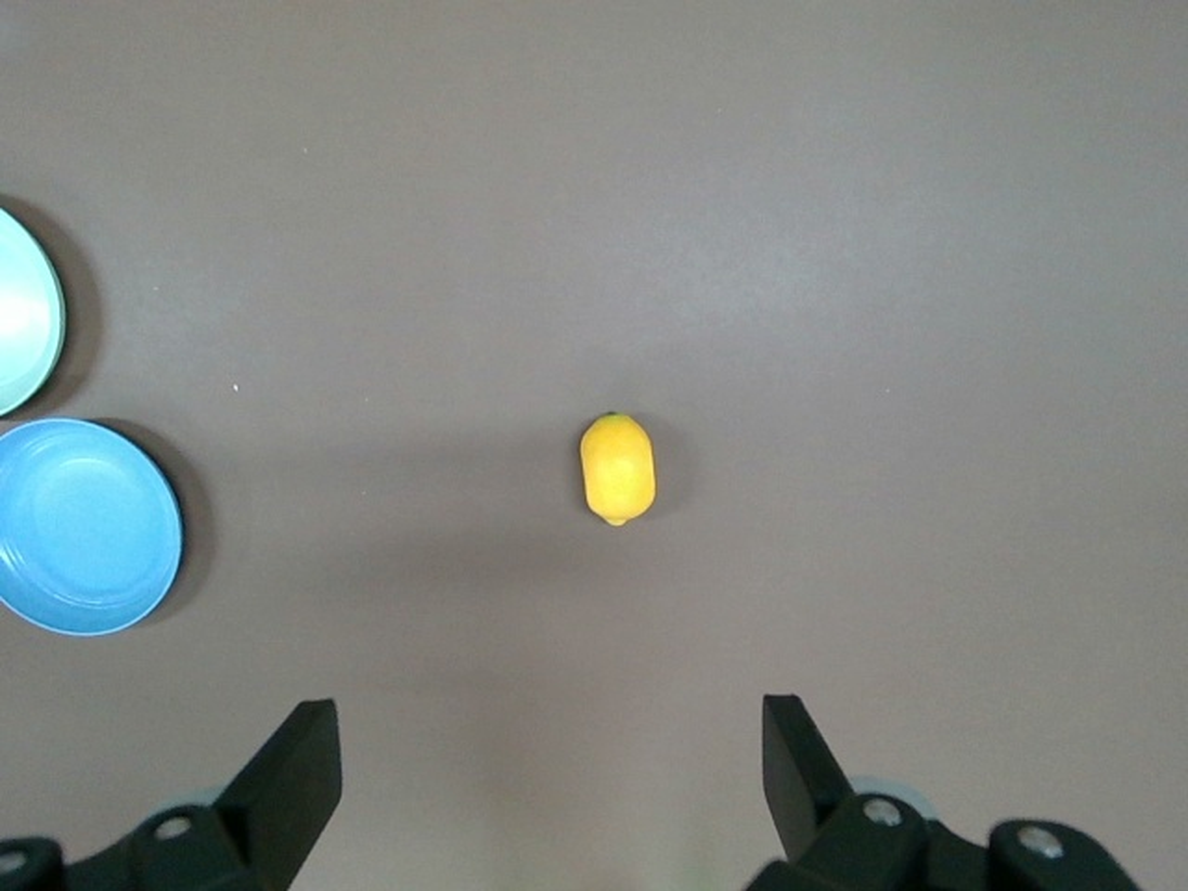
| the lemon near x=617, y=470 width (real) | 6 centimetres. |
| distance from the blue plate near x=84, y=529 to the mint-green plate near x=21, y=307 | 20 centimetres. |
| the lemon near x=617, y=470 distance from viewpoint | 55 centimetres. |
